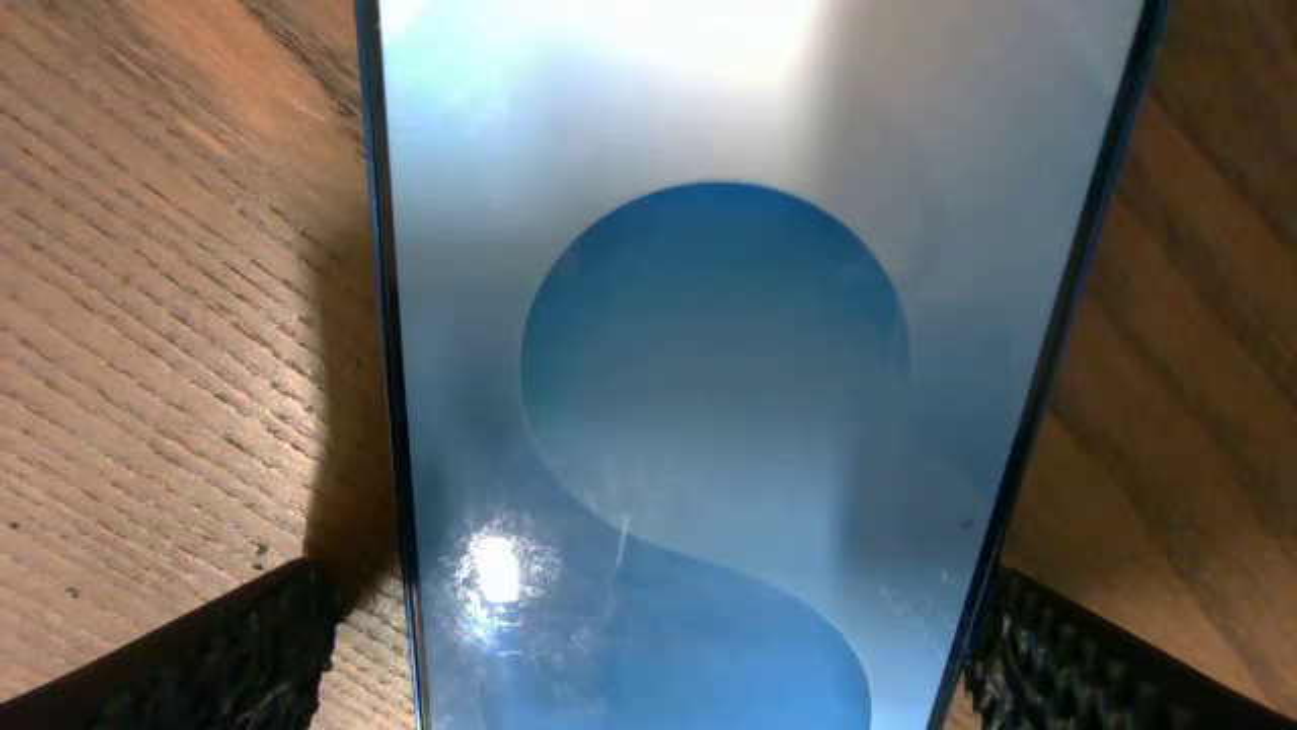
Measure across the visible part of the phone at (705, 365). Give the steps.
Real size ≈ 8.2 cm
Edge pixels: (388, 365), (1052, 365)
Size in the image = 1052 - 388 = 664 px
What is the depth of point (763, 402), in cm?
8.0
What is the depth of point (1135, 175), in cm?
7.4
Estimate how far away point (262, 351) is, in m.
0.08
